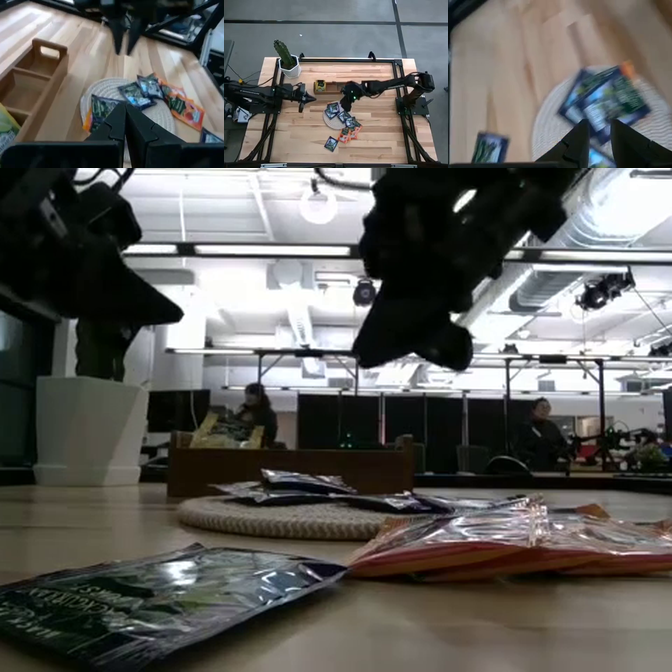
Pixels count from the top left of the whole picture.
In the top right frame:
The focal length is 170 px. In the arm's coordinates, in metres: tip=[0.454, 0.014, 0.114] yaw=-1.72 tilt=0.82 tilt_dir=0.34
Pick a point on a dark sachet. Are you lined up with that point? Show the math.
Dark sachet: pixel (612, 98)
Spot straight below the gripper: (637, 140)
Gap right in the picture ≈ -0.021 m
Gap up in the picture ≈ 0.047 m
Picture right, in the arm's axes = (cos(yaw), sin(yaw)) = (cos(-1.72), sin(-1.72)) = (-0.149, -0.989)
Picture up, in the arm's axes = (-sin(yaw), cos(yaw)) = (0.989, -0.149)
Move = gap right * picture right + gap up * picture up = -0.021 * (-0.149, -0.989) + 0.047 * (0.989, -0.149) = (0.050, 0.014) m
New position = tip + move = (0.454, 0.014) + (0.050, 0.014) = (0.504, 0.028) m
Length of the move = sqrt(0.050^2 + 0.014^2) = 0.052 m
Lined up (within 0.02 m)? 0.052 >= 0.02, so no
